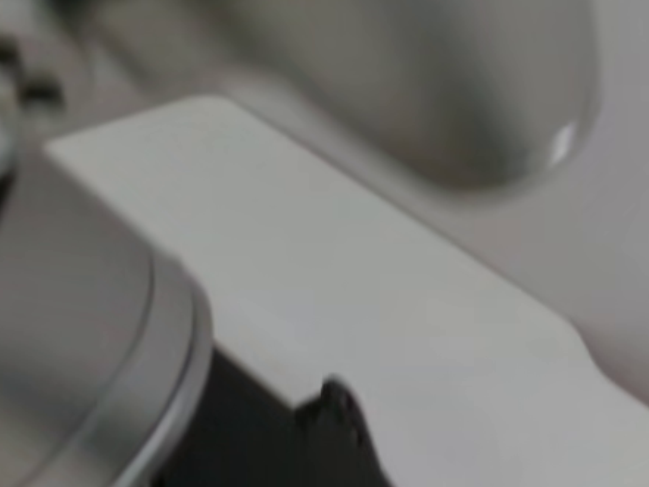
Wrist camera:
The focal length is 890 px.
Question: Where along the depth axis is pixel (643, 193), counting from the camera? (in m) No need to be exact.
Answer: 0.47m.

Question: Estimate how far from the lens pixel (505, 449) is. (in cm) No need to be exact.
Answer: 48cm.

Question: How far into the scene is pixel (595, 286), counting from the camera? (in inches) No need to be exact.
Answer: 21in.

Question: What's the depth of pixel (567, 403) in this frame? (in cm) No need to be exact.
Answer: 50cm.

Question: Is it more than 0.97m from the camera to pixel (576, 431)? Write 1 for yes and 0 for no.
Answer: 0

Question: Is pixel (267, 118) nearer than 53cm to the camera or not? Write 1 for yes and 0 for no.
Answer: 0

